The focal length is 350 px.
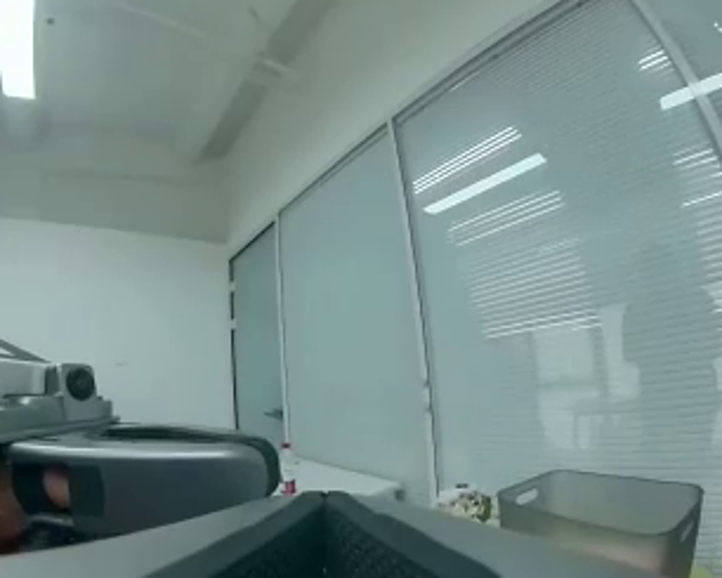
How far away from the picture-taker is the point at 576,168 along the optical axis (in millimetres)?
1013

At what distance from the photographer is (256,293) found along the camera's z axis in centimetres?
260.5

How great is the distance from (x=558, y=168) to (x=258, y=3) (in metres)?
2.01

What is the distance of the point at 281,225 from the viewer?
235.3 centimetres

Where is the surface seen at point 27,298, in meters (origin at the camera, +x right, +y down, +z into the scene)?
(-2.384, 0.024, 1.958)

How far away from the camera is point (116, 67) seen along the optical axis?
80.50 inches

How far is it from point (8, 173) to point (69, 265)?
953 millimetres

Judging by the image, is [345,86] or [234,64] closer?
[345,86]

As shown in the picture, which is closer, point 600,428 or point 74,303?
point 600,428

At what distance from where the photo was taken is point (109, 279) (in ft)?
7.83

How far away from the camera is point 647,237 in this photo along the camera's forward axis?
850 millimetres

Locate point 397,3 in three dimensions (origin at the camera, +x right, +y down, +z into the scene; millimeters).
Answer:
(218, -1502, 1642)

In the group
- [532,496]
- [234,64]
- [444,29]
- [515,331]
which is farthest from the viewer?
[234,64]

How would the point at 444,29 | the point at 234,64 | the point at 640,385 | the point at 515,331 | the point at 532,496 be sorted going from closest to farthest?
the point at 532,496 → the point at 640,385 → the point at 515,331 → the point at 444,29 → the point at 234,64

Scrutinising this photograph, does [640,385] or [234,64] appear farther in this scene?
[234,64]

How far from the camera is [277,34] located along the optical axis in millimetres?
2227

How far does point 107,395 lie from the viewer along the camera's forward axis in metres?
2.18

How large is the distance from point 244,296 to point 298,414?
3.885 feet

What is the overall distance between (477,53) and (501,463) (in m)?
1.51

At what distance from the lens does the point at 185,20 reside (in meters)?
1.90

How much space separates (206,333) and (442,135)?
233.5cm

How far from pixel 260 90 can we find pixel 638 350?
9.838 feet

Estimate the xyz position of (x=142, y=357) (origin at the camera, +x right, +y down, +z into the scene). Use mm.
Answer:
(-1667, 510, 2417)
